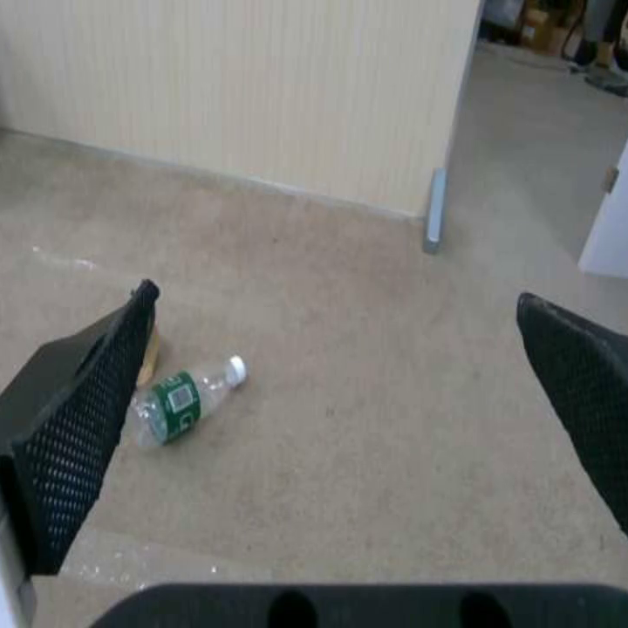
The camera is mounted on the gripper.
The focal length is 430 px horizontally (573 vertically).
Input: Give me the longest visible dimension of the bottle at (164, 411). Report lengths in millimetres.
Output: 171
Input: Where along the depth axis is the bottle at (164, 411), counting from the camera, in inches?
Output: 21.7
